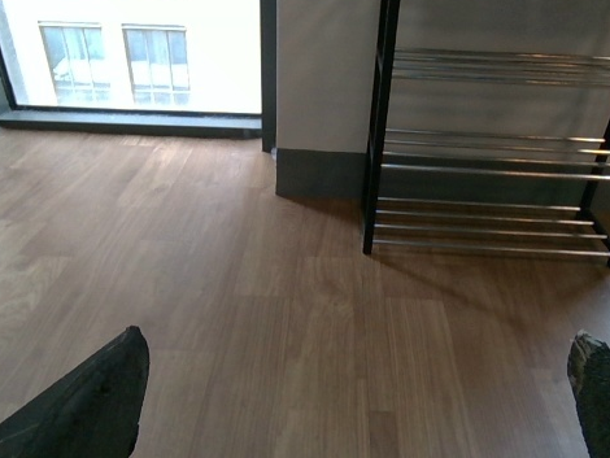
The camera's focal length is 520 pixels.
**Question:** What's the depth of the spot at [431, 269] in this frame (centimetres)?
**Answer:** about 94.5 cm

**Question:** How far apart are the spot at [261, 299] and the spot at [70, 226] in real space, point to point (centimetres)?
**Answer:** about 47.7 cm

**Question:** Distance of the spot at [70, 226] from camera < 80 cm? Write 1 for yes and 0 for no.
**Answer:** 0

